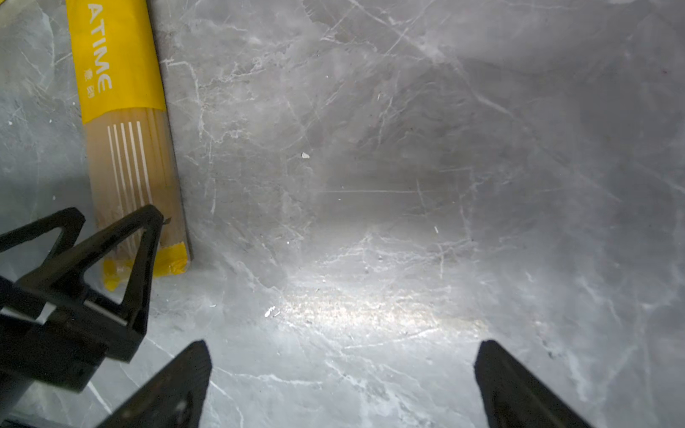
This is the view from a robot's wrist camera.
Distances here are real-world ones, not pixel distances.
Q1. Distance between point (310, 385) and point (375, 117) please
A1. About 18.5cm.

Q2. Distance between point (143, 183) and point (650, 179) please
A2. About 31.8cm.

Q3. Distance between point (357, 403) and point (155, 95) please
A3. About 26.7cm.

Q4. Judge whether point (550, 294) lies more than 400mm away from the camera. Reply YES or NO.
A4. NO.

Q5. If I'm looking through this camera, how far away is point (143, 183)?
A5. Depth: 21.7cm.

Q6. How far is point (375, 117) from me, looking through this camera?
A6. 18.3cm.

